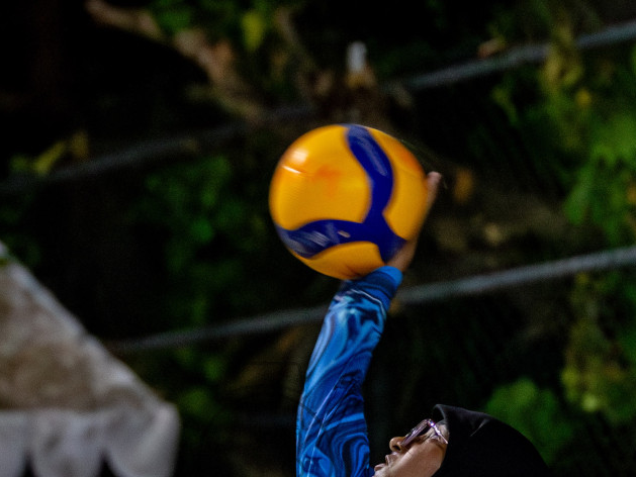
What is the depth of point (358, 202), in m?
6.64
